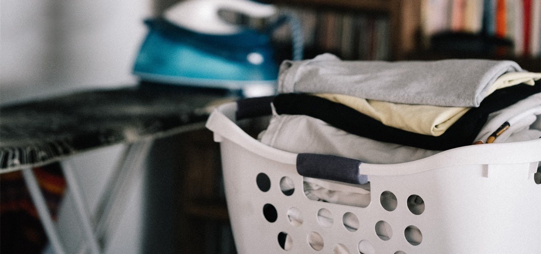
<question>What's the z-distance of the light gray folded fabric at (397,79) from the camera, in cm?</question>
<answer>Roughly 111.3 cm.</answer>
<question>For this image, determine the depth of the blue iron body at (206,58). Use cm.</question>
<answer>Roughly 166.2 cm from the viewpoint.</answer>
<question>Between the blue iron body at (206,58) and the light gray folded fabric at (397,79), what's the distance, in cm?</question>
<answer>I'd say 64.0 cm.</answer>
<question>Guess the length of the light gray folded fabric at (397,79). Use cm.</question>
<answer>It's about 35.2 cm long.</answer>
